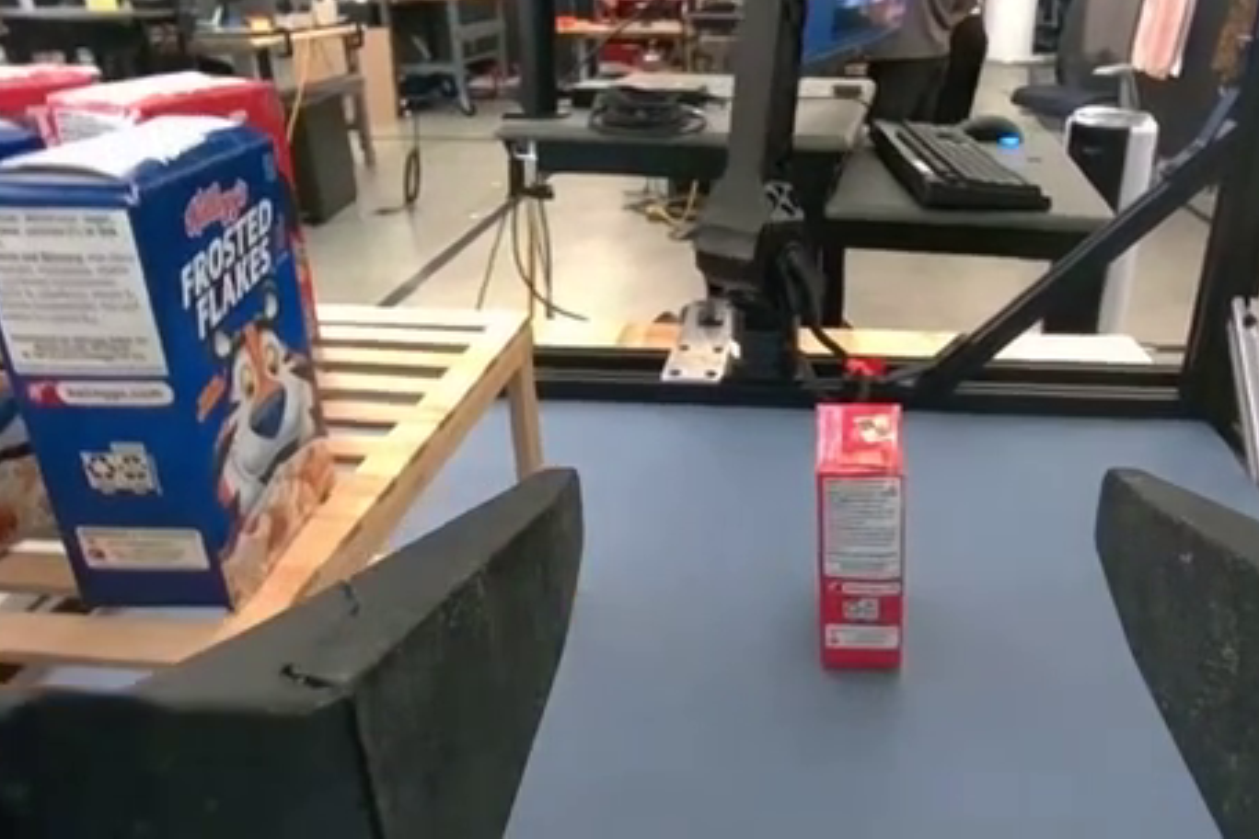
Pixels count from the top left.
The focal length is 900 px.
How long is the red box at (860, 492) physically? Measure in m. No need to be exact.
0.13 meters.
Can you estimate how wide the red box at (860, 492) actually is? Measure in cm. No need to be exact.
Roughly 4 centimeters.
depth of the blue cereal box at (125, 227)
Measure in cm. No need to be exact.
20 centimeters or so.
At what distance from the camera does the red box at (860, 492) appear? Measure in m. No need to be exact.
Around 0.41 meters.
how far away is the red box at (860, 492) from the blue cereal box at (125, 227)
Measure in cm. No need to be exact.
That's roughly 30 centimeters.
